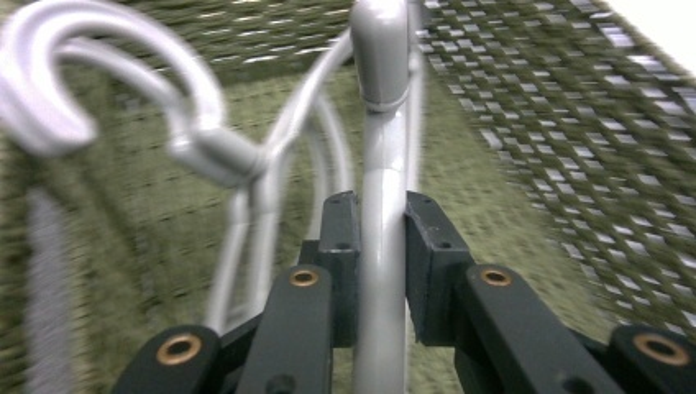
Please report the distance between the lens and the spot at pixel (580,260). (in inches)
Approximately 8.8 inches.
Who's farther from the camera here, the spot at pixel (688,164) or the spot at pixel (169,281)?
The spot at pixel (169,281).
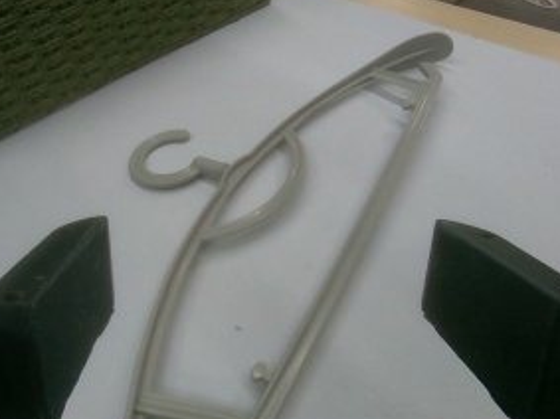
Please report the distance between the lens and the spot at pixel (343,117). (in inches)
Approximately 13.8 inches.
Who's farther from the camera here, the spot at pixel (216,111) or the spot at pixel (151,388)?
The spot at pixel (216,111).
